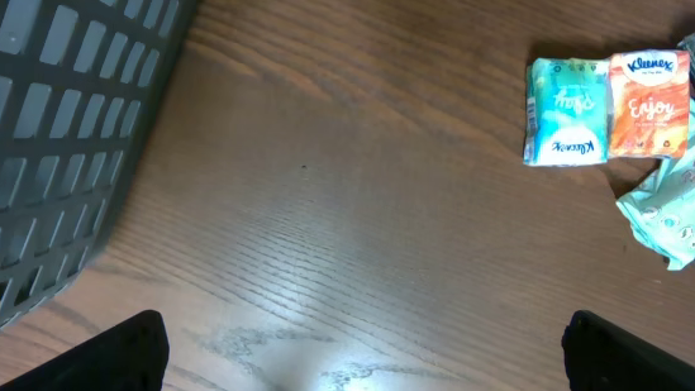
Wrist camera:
How far is the grey plastic basket located at [70, 27] in front of your fingers, counting only the gripper's forward direction?

Approx. 5.0 inches.

Along the gripper's forward direction, how far do the fingertips have left to the teal wipes packet located at [671, 209]?

Approx. 7.0 inches.

Would moving the gripper 6 inches in its pointing direction leave it still before the orange Kleenex pack located at [650, 74]?

yes

Wrist camera view: which way, up or down, to aim the gripper at the orange Kleenex pack located at [650, 74]?

Up in the wrist-cam view.

